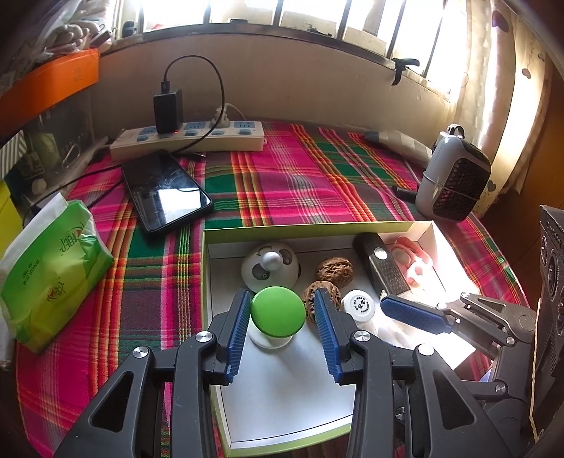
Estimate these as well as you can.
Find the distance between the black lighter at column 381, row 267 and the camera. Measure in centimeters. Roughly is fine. Depth: 17 centimeters.
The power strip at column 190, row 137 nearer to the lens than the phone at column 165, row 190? no
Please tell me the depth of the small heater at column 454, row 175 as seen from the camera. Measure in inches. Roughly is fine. It's about 8 inches away.
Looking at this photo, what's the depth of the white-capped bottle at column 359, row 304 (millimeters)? 145 millimeters.
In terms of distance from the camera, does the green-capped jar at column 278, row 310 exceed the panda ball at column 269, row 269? no
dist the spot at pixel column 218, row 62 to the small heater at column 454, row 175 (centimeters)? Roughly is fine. Approximately 45 centimeters.
